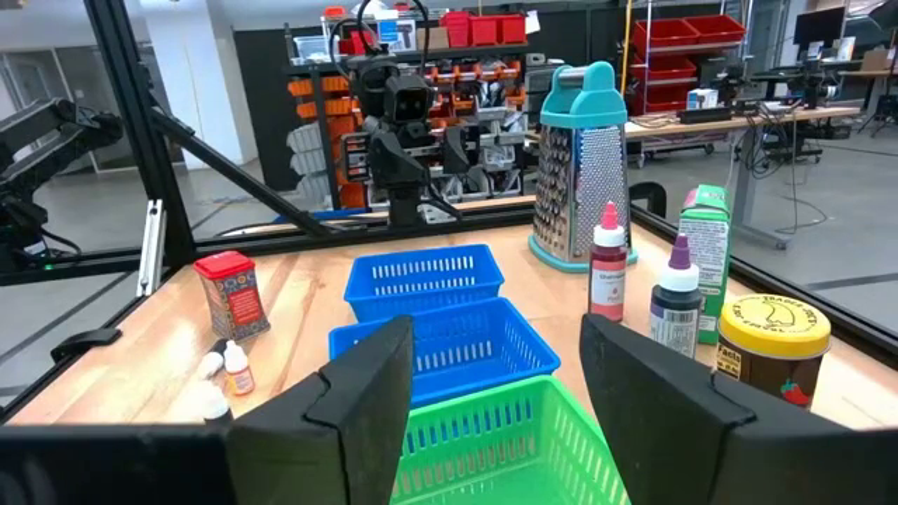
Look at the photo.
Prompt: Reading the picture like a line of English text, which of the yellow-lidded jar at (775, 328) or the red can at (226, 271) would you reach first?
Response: the red can

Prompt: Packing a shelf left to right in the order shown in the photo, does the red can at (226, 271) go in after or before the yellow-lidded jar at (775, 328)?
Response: before

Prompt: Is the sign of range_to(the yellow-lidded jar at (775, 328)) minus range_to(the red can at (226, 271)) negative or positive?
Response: negative

